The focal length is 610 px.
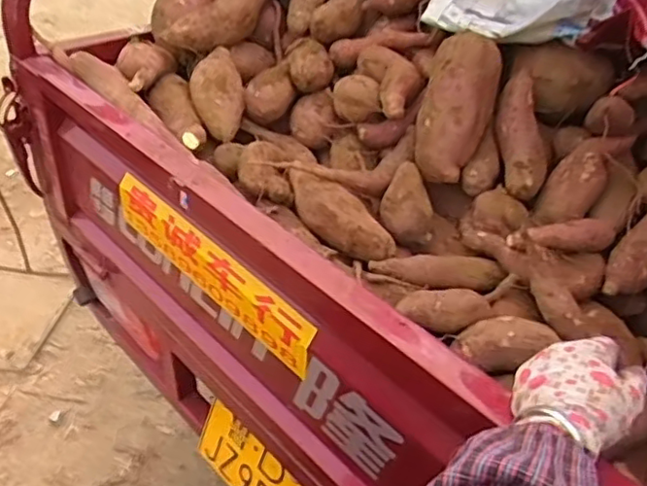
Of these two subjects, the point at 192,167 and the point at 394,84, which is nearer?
the point at 192,167

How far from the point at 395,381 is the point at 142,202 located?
0.480 meters

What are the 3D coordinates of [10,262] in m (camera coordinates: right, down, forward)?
(-1.195, 0.076, 2.331)

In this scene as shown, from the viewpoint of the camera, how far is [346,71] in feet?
3.563

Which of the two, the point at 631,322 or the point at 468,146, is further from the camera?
the point at 468,146

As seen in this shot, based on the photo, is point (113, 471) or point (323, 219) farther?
point (113, 471)

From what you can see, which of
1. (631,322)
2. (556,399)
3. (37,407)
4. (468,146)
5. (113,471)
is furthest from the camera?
(37,407)

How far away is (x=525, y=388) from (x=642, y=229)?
362 millimetres

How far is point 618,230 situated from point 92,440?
4.615 ft

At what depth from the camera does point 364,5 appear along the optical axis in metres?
1.183

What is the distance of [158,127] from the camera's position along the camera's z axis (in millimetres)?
876

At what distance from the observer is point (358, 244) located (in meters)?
0.772

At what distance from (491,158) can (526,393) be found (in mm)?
446

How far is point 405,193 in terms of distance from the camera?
818mm

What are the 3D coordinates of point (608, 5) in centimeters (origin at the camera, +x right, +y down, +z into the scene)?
(37.5, -31.2, 80.4)

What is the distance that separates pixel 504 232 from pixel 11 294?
75.47 inches

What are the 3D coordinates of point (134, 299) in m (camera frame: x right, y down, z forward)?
(-0.322, 0.097, 1.040)

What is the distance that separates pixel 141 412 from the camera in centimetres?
170.5

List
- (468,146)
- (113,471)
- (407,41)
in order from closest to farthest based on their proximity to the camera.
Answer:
(468,146), (407,41), (113,471)

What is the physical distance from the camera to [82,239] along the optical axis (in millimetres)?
1126

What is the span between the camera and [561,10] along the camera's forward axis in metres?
0.829

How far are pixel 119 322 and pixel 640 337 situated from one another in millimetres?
911

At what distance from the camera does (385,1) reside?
117.0 cm
